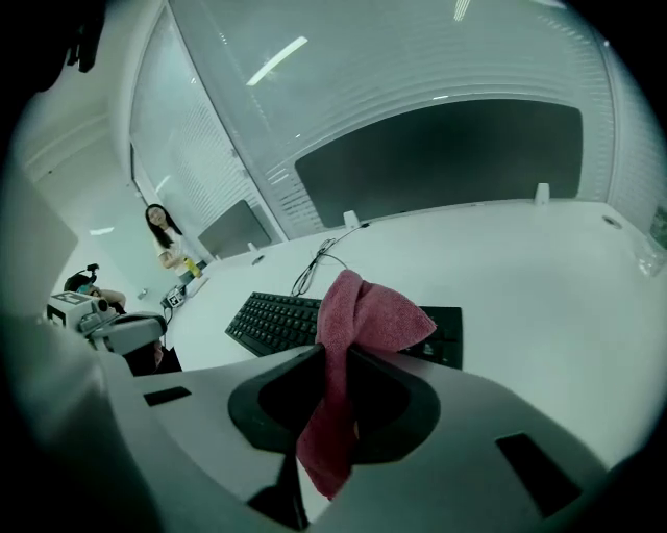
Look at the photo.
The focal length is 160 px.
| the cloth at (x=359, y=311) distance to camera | 4 inches. |
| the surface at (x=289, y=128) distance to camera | 15 inches. |
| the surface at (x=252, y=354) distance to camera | 10 inches. |
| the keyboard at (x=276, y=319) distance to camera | 11 inches. |
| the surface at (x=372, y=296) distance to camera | 5 inches. |
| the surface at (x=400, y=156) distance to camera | 12 inches. |
